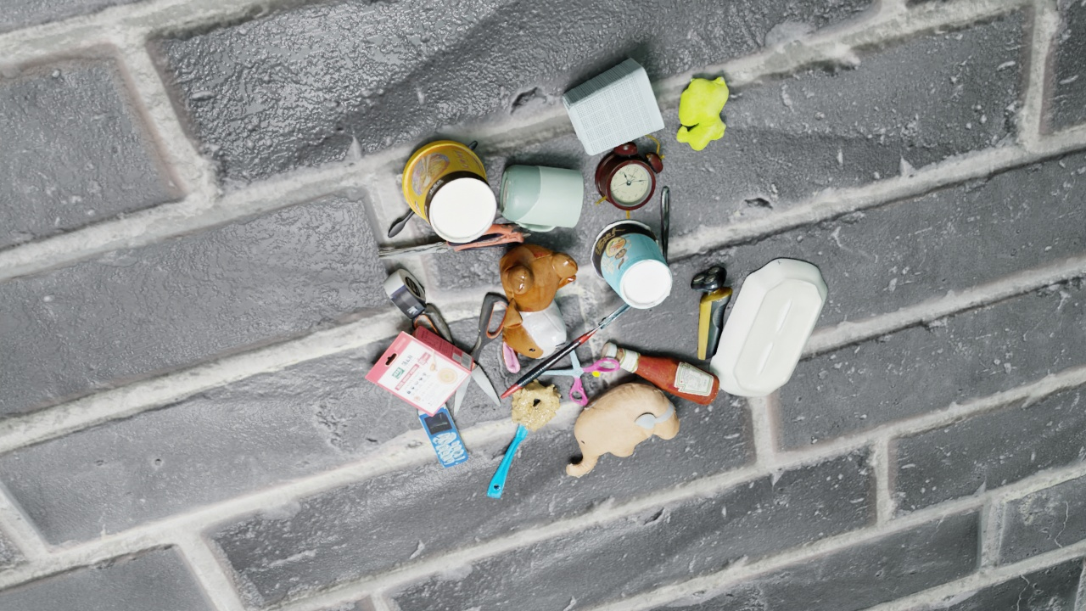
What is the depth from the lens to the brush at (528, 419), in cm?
132.7
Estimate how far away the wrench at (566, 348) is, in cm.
122.0
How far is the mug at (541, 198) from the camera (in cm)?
112.1
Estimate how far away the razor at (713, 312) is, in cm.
127.3
